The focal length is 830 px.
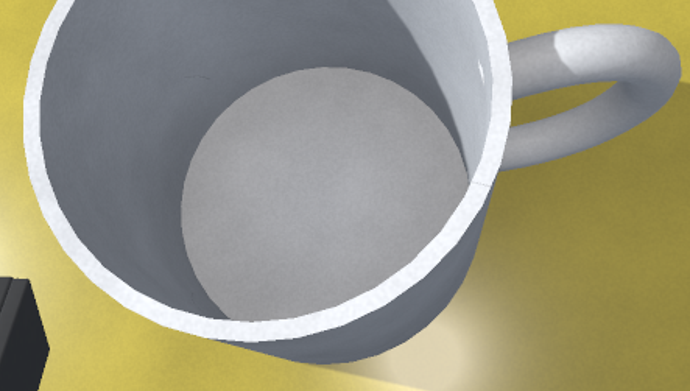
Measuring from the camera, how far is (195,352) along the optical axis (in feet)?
0.703

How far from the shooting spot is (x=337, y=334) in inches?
5.34

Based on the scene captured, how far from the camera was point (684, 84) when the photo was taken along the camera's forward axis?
0.218 m

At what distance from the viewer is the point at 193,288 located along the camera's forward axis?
0.200 m

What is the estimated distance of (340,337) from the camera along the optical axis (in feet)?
0.465

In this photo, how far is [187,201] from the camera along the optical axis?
8.66 inches

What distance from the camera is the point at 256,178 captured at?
0.220 m

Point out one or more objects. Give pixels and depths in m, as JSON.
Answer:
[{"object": "mug", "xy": [298, 114], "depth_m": 0.223}]
